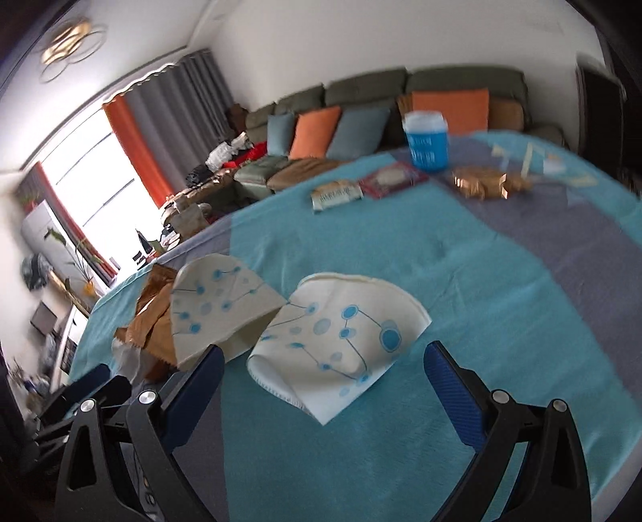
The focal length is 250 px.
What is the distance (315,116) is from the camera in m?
1.497

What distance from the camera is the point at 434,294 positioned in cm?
15.3

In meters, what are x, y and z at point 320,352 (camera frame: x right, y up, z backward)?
(-0.001, -0.035, -0.114)

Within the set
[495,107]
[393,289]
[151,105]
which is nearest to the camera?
[393,289]

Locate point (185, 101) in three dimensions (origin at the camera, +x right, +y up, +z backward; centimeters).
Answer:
(-198.5, 255.8, -244.7)

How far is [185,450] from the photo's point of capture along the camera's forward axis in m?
0.120

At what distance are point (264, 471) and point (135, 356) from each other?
0.132 meters

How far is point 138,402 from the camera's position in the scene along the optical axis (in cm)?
5.7

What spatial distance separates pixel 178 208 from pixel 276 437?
1.882 metres

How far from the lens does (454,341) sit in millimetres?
125

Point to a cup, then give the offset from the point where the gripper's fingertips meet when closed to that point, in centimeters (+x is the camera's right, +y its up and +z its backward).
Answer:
(341, 341), offset (0.8, 0.7, 1.4)

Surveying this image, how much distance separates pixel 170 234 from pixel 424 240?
3.958ft

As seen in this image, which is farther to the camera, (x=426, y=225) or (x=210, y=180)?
(x=210, y=180)

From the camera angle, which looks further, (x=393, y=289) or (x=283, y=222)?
(x=283, y=222)

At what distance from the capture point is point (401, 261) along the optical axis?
0.607 ft

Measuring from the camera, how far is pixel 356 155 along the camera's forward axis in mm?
1303

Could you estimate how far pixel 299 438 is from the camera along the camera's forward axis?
4.52 inches

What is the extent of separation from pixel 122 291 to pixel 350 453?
42.5 centimetres
